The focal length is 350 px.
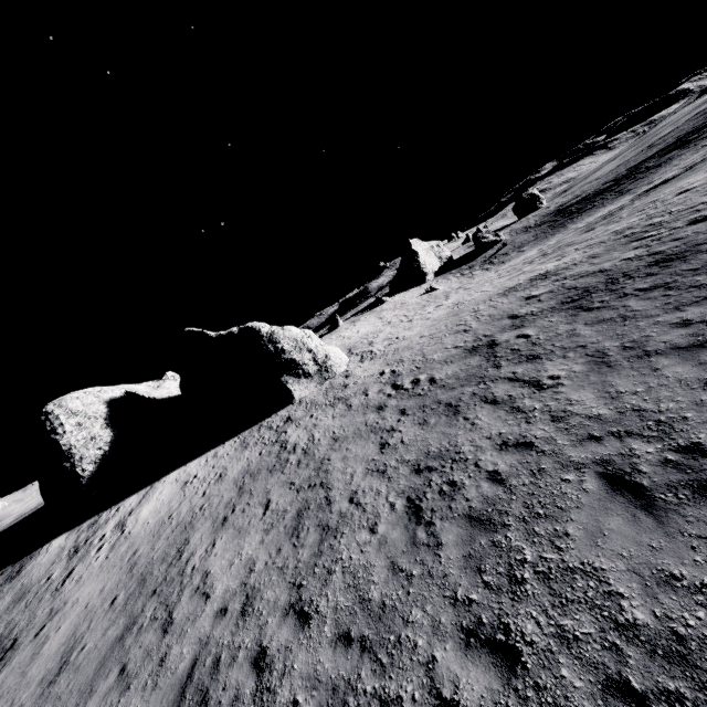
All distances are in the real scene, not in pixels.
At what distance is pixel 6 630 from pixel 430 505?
17964 millimetres

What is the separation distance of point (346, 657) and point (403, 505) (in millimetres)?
3224

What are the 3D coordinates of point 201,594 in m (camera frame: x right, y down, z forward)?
(-4.17, 6.63, 9.70)

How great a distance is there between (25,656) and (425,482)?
1461 centimetres

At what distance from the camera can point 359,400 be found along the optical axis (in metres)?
16.9

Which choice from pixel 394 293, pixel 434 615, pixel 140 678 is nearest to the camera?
pixel 434 615

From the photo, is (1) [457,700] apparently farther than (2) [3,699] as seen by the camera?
No

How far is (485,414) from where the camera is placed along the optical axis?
9805 mm

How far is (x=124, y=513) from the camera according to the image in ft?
61.1

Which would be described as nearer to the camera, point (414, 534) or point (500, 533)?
point (500, 533)

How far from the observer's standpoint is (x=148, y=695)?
7.55 m

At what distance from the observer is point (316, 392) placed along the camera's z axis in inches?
872

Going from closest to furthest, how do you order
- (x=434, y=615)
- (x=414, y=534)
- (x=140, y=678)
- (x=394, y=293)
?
(x=434, y=615) < (x=414, y=534) < (x=140, y=678) < (x=394, y=293)

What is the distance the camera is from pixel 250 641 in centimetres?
732

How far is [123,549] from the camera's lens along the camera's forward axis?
15.2 m

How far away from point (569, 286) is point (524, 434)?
982 cm

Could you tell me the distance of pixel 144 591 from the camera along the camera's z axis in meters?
11.4

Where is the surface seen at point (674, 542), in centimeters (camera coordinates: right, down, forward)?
(415, 245, 457)

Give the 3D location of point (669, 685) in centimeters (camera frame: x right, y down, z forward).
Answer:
(316, 331, 353)

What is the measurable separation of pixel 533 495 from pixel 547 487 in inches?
11.5

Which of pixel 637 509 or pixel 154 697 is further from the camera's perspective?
pixel 154 697

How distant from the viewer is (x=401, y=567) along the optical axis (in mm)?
6824

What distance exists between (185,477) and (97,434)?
21.5ft
